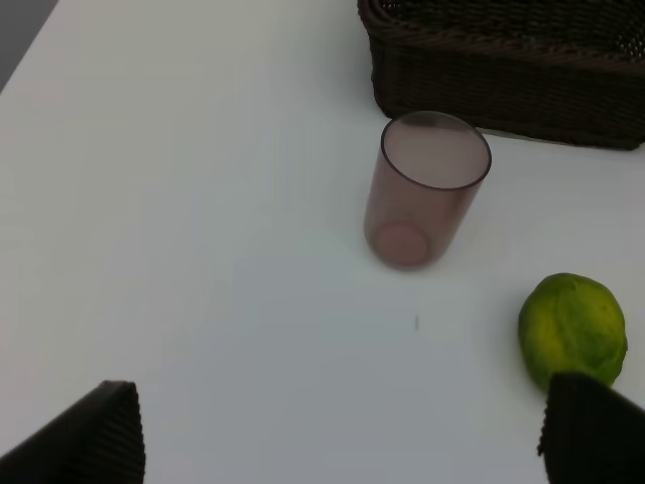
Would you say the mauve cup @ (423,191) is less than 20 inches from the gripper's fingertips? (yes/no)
Yes
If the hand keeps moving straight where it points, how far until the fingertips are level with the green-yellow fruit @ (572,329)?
209 millimeters
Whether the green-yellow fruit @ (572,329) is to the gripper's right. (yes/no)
Yes
